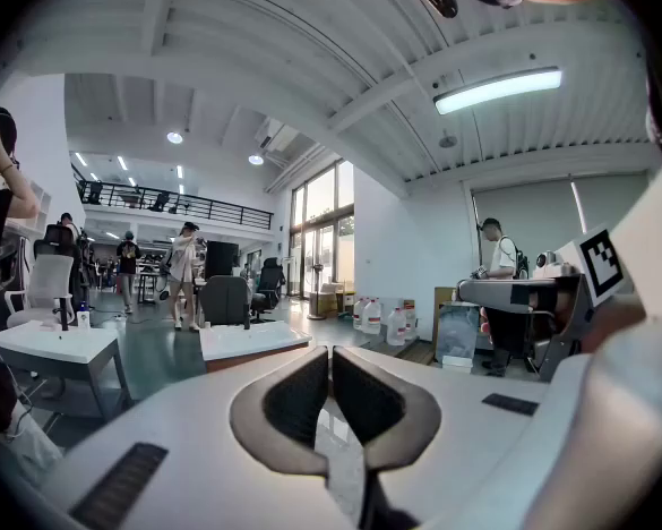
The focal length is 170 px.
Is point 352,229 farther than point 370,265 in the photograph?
Yes

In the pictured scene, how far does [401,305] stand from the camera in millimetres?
2887

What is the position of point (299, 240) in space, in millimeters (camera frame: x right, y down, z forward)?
(-1149, -884, 6102)

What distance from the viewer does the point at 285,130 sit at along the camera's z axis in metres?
4.321

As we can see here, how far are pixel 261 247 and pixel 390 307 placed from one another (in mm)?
6483

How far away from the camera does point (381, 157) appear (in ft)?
7.522

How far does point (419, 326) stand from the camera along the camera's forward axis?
2.717 m

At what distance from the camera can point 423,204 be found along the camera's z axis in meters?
2.787

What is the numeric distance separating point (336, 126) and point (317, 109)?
0.966 feet

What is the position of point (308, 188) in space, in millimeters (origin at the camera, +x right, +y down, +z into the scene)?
(-861, -2933, 6176)

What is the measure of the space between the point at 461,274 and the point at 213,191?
7.938 m

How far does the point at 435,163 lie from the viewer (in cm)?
227.4

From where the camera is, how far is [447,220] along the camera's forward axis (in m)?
2.486

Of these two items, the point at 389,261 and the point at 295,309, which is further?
the point at 295,309

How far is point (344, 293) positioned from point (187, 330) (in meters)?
2.935

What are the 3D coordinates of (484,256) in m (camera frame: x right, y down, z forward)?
(2.291, -0.113, 2.059)

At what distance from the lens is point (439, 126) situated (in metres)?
1.532

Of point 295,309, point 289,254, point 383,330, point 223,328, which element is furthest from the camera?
point 289,254

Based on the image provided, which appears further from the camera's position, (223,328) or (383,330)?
(383,330)

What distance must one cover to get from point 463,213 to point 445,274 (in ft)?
3.391

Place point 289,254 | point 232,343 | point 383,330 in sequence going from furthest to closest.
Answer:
point 289,254, point 383,330, point 232,343

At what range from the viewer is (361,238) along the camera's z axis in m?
3.800

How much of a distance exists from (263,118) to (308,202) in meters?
3.232
